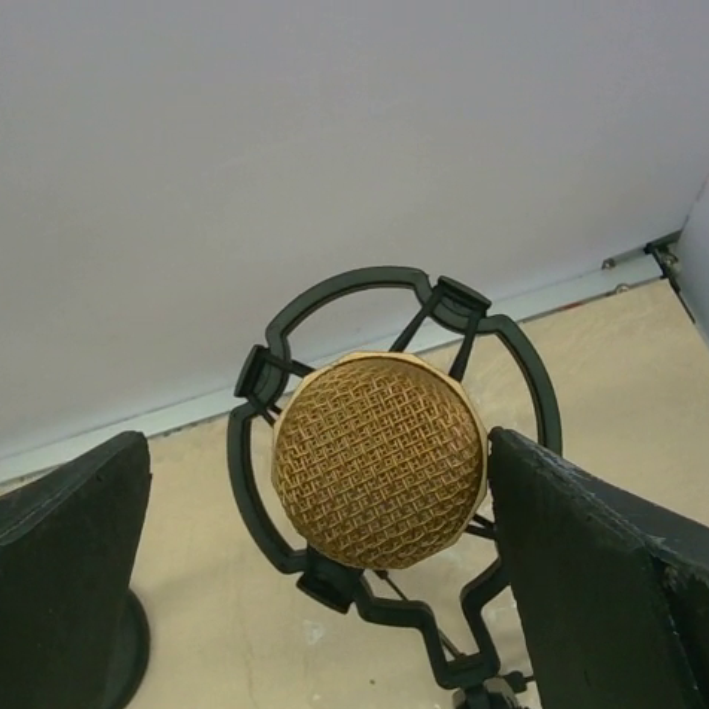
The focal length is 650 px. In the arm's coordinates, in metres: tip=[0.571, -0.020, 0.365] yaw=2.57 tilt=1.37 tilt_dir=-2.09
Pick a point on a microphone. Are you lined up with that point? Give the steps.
Microphone: at (380, 440)
Spot straight below the gripper: (312, 480)
Error right in the image ≈ 0.018 m
Error up in the image ≈ 0.001 m
Image right, in the arm's axes = (cos(yaw), sin(yaw)) = (cos(2.57), sin(2.57)) = (-0.841, 0.541)
Image up, in the arm's axes = (-sin(yaw), cos(yaw)) = (-0.541, -0.841)
Move = error right * image right + error up * image up = 0.018 * (-0.841, 0.541) + 0.001 * (-0.541, -0.841) = (-0.016, 0.009) m
New position = tip + move = (0.571, -0.020) + (-0.016, 0.009) = (0.555, -0.011) m
Length of the move = sqrt((-0.016)^2 + 0.009^2) = 0.018 m
Lined up (within 0.02 m)? 0.018 < 0.02, so yes
